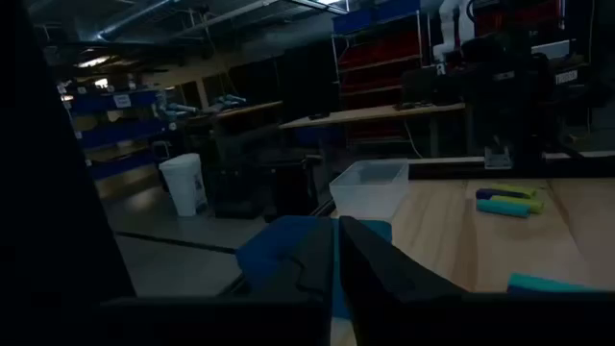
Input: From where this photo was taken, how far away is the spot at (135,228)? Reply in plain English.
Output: Relative to the camera, the spot at (135,228) sits at a depth of 3.19 meters.
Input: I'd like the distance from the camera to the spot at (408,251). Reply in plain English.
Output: The z-distance from the camera to the spot at (408,251) is 0.46 meters.
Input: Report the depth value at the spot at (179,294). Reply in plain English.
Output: The camera depth at the spot at (179,294) is 1.88 meters.
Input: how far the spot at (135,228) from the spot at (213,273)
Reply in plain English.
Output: The direct distance between the spot at (135,228) and the spot at (213,273) works out to 1.63 meters.
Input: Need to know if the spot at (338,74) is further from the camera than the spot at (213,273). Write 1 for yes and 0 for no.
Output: 1
